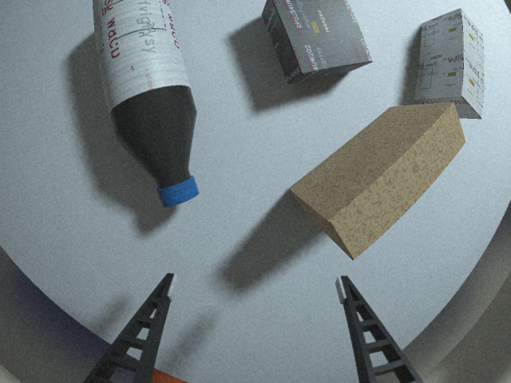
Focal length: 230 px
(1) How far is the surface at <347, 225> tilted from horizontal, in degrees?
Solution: Approximately 0°.
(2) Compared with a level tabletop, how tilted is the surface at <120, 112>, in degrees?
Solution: Approximately 26°.
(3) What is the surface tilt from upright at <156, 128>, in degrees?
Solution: Approximately 60°.
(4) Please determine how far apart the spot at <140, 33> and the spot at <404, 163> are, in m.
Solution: Approximately 0.185 m.
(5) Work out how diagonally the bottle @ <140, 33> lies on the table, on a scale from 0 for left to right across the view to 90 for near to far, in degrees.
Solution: Approximately 74°.
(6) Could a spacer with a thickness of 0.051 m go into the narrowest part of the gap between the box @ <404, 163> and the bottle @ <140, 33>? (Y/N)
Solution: Y.
